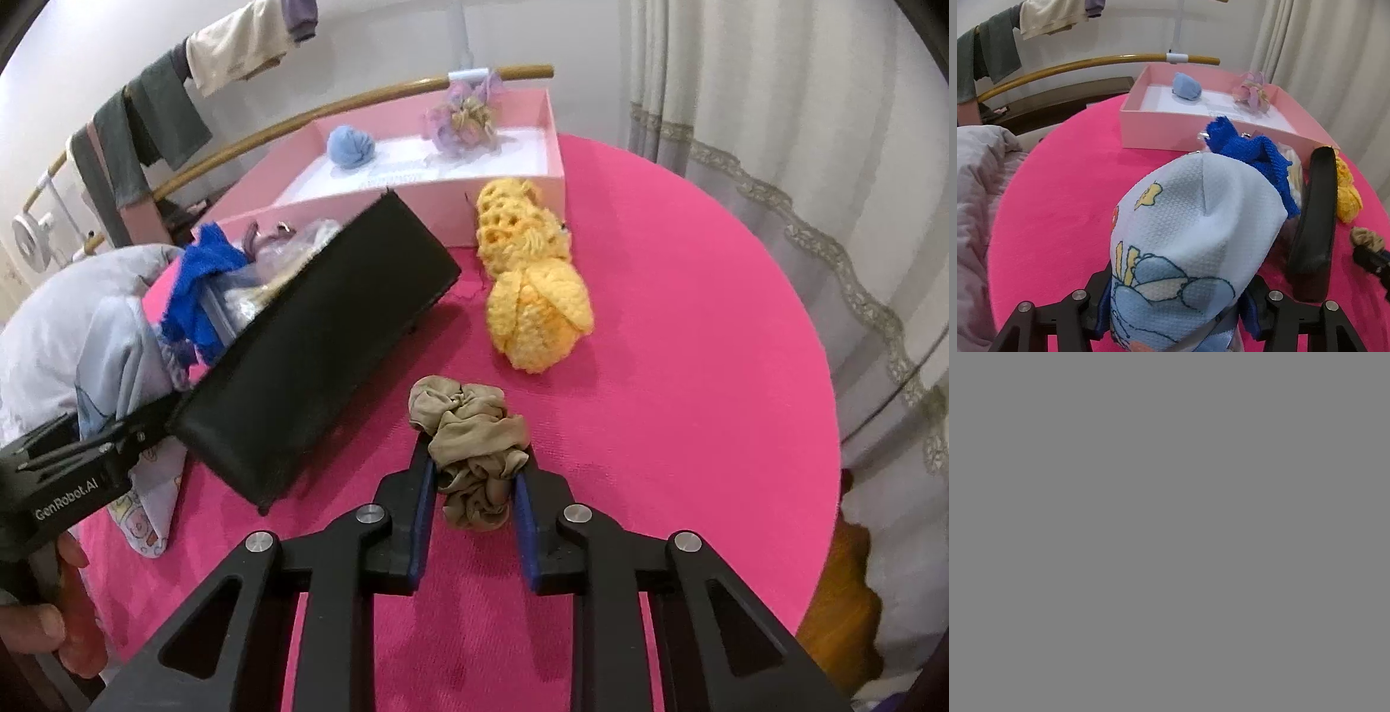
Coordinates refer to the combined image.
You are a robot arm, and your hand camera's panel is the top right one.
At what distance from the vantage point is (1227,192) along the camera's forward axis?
0.225ft

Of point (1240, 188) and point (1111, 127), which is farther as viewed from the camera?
point (1111, 127)

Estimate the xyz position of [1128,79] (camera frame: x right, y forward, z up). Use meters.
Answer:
(-0.338, 1.431, 0.746)

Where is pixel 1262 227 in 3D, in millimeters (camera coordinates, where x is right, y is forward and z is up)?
(33, 69, -18)

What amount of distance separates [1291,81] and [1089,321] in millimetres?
1614

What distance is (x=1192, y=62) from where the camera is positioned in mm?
1202

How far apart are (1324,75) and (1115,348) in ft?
4.852

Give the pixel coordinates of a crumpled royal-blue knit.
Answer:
(1244, 152)

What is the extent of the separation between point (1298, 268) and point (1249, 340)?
0.256 ft

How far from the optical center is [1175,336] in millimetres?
57

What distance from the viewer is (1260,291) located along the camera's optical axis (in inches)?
2.90

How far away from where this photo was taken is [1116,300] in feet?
0.214

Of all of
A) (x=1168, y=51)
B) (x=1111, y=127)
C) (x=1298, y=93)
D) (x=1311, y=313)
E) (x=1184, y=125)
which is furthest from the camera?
(x=1168, y=51)

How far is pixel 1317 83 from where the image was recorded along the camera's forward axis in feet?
3.229

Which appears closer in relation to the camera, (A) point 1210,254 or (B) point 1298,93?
(A) point 1210,254

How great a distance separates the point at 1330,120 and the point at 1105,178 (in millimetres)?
1318

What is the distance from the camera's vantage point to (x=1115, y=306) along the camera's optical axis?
0.065 metres

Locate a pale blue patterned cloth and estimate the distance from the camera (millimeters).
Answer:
[1185,237], 64 millimeters

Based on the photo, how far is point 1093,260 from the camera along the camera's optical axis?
0.564ft
